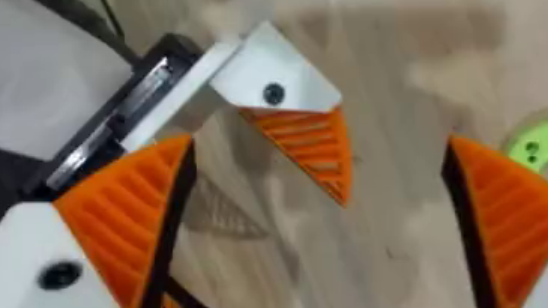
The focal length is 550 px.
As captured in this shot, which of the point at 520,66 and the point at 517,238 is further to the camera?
the point at 520,66

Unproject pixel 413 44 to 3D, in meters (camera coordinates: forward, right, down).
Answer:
(0.402, 0.105, -0.082)

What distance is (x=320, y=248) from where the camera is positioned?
455 millimetres

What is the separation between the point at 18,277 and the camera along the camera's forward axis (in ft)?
0.40

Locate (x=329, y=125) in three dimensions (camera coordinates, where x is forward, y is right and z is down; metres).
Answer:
(0.264, 0.027, -0.014)

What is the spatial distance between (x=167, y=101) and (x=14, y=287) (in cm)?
13.5

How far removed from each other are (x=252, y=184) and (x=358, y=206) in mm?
86

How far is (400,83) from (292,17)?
0.315ft

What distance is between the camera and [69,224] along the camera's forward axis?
14.1cm

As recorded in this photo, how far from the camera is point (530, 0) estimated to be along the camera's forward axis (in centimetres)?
38.4

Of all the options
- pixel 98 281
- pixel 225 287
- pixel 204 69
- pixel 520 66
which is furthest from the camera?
pixel 225 287

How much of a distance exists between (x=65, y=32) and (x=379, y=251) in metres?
0.32

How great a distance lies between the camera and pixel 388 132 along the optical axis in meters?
0.42

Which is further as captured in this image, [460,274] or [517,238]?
[460,274]

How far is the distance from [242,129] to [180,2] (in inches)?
4.25

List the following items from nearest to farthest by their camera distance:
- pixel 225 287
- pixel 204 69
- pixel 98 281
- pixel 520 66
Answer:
pixel 98 281
pixel 204 69
pixel 520 66
pixel 225 287

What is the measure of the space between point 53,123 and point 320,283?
0.955 feet

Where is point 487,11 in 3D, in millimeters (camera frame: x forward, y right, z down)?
(390, 156, -105)

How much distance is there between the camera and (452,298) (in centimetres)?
45.2

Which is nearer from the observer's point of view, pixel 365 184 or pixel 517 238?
pixel 517 238

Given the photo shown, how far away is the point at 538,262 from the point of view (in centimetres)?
12.5

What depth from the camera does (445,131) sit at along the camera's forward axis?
417mm

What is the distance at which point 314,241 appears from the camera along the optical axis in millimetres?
454
